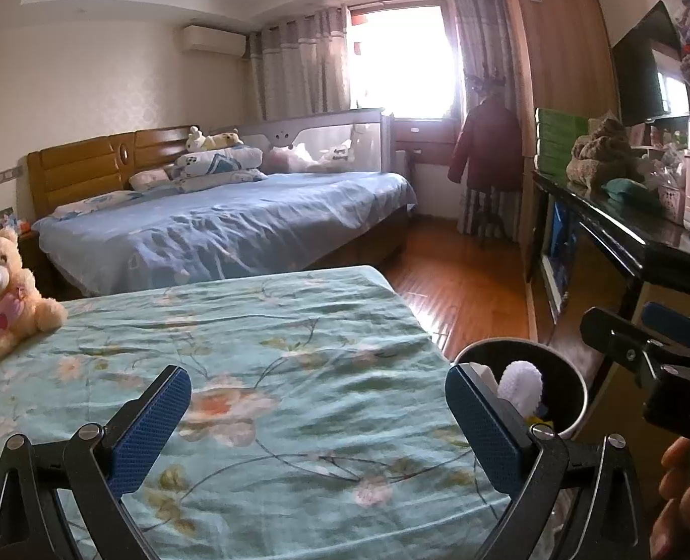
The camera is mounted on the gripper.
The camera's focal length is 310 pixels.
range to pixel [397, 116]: 2.64 metres
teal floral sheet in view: True
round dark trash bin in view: True
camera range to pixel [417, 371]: 0.32 metres
